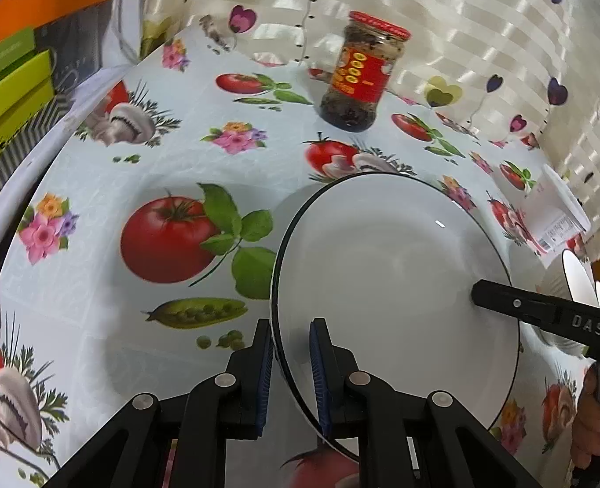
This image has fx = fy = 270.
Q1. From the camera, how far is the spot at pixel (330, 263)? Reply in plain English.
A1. Approximately 0.159 meters.

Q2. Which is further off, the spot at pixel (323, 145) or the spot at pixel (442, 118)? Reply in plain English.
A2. Farther: the spot at pixel (442, 118)

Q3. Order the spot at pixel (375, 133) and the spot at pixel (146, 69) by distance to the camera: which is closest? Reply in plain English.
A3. It's the spot at pixel (146, 69).

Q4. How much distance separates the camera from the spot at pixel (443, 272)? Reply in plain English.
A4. Somewhere near 0.176 meters.

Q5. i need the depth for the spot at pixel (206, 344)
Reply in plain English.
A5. Looks like 0.130 meters.

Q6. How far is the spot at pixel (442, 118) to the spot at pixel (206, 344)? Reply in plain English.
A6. Best guess: 0.518 meters.

